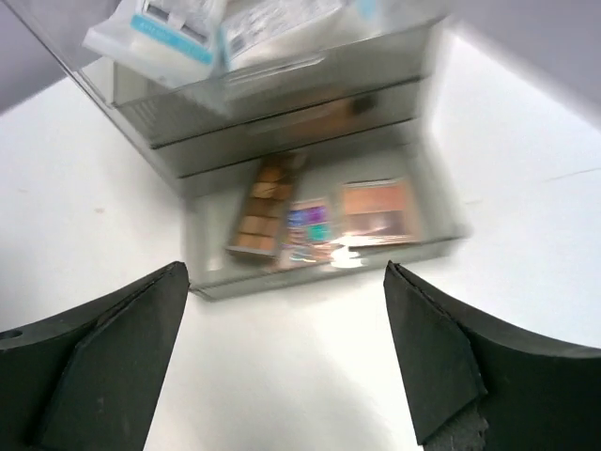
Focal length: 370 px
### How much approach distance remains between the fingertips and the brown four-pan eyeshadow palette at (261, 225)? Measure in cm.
14.5

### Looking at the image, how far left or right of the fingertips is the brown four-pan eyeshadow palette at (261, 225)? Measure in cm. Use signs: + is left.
+3.2

